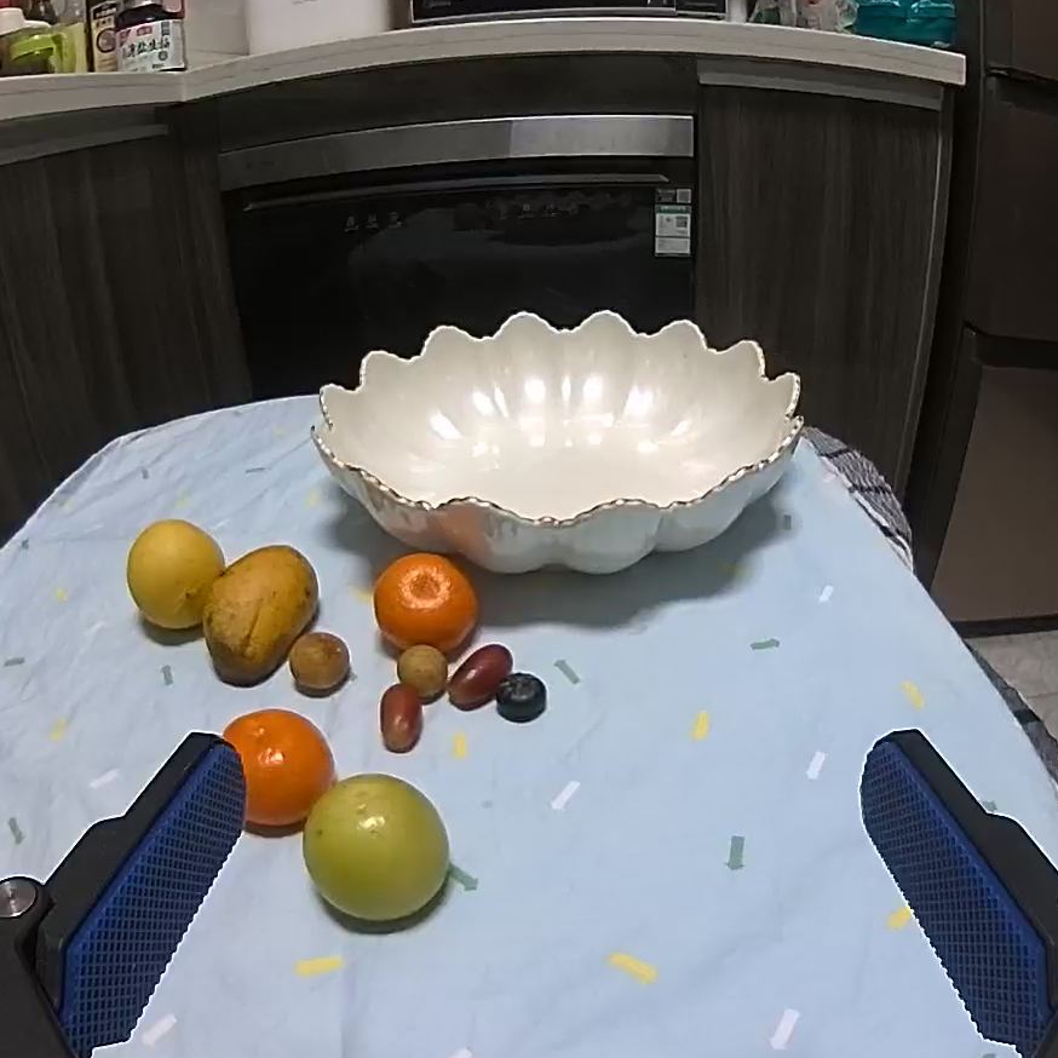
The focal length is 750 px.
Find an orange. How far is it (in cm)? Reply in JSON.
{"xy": [424, 602], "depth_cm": 32.0}
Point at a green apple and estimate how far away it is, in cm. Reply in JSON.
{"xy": [377, 841], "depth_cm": 20.3}
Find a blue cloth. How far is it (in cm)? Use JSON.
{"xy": [679, 946], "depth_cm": 20.3}
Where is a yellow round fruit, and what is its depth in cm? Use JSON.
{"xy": [176, 557], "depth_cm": 32.7}
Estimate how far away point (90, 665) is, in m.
0.320
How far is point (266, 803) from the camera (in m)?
0.235
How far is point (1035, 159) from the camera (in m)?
0.672
